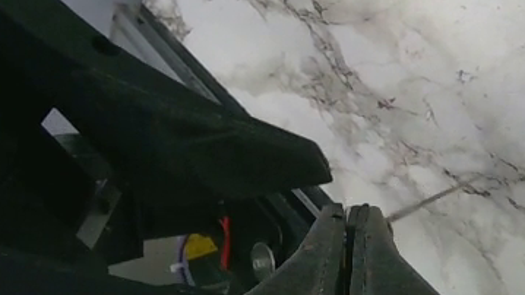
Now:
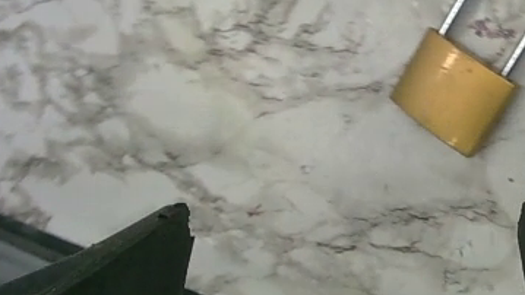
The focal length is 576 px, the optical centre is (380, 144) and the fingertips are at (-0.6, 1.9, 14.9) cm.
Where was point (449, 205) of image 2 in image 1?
out of view
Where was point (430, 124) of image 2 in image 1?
out of view
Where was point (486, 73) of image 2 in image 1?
out of view
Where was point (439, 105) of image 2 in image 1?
out of view
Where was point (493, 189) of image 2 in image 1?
out of view
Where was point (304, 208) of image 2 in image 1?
[445, 123]
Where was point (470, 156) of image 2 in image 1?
out of view
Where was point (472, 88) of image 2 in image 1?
out of view
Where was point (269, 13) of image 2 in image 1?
out of view
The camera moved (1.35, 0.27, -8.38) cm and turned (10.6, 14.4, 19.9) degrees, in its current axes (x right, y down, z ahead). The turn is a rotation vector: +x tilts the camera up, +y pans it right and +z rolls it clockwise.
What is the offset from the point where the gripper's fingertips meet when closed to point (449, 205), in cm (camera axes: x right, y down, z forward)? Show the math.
In image 1: out of view, so can't triangulate
Estimated depth ≈ 32.0 cm
Right of the camera = (x − centre x) × depth / focal length = (449 − 380) × 32.0 / 576 = 3.8 cm
Down from the camera = (y − centre y) × depth / focal length = (205 − 144) × 32.0 / 576 = 3.4 cm
From the fingertips = (right, down, depth) − fingertips = (3.8, 3.4, 32.0) − (-0.6, 1.9, 14.9) = (4.4, 1.5, 17.1) cm
Would closing now pinch that exact spot? no
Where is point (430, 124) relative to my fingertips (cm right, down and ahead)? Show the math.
In image 1: out of view, so can't triangulate
Estimated depth ≈ 30.1 cm
Right of the camera = (x − centre x) × depth / focal length = (430 − 380) × 30.1 / 576 = 2.6 cm
Down from the camera = (y − centre y) × depth / focal length = (124 − 144) × 30.1 / 576 = -1.0 cm
From the fingertips = (right, down, depth) − fingertips = (2.6, -1.0, 30.1) − (-0.6, 1.9, 14.9) = (3.2, -2.9, 15.2) cm
Would closing now pinch that exact spot? no
